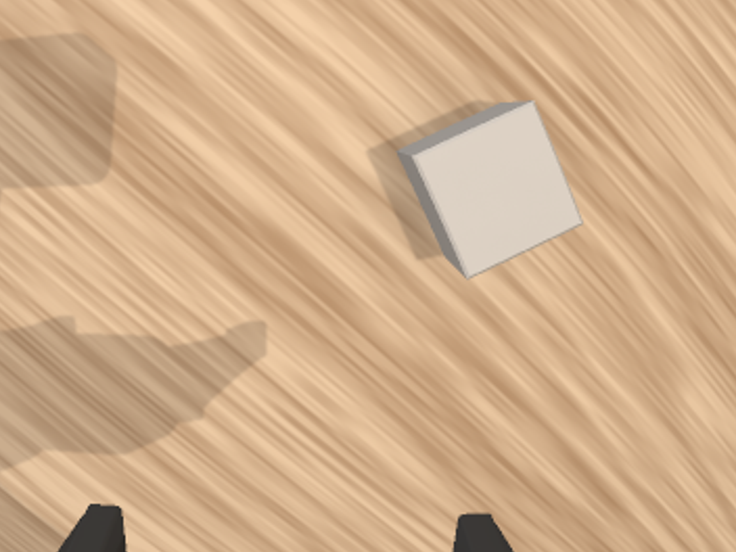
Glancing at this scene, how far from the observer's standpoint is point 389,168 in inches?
10.40

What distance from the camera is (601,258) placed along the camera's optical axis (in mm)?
279

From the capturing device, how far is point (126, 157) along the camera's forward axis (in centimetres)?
25.5

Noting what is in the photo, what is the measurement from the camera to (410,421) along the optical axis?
0.942 feet

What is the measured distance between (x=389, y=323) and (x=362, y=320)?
0.42 inches

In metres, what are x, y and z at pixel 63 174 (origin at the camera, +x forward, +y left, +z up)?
(0.254, 0.116, 0.040)

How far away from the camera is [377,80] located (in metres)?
0.257

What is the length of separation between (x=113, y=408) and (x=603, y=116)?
231 millimetres

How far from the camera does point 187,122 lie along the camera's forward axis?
254 mm

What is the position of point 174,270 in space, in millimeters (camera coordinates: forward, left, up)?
(266, 74, 2)

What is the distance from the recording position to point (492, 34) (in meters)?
0.256

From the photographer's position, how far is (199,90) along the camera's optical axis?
0.252m

